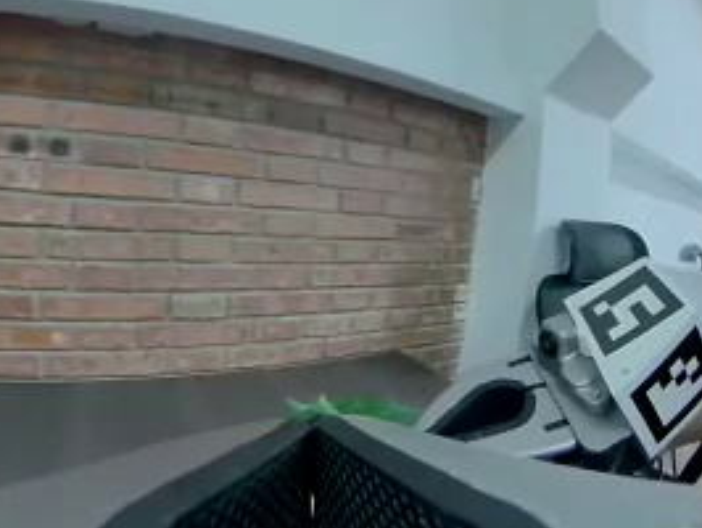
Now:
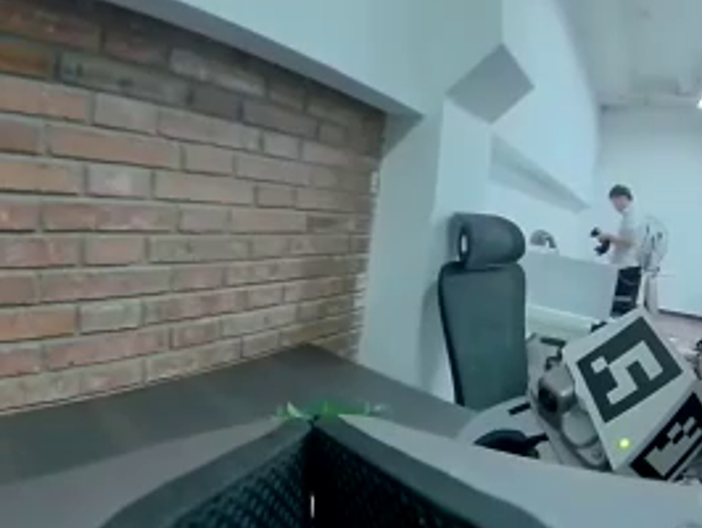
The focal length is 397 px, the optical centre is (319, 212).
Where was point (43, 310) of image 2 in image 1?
[140, 296]
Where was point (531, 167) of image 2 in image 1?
[673, 171]
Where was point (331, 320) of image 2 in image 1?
[425, 330]
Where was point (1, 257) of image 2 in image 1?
[107, 250]
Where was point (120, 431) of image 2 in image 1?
[191, 405]
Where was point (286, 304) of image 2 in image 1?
[374, 310]
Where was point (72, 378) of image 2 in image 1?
[162, 357]
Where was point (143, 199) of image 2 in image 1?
[230, 205]
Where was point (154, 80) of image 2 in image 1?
[237, 100]
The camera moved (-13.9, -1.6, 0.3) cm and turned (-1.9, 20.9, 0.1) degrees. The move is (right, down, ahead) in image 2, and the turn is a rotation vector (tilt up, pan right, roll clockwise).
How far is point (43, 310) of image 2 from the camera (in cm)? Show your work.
Same point in image 1: (140, 296)
Lens distortion: too large to triangulate
Depth by eye ~ 55.7 cm
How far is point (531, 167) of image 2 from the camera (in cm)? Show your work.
Same point in image 1: (673, 171)
Lens distortion: too large to triangulate
Depth by eye ~ 221.5 cm
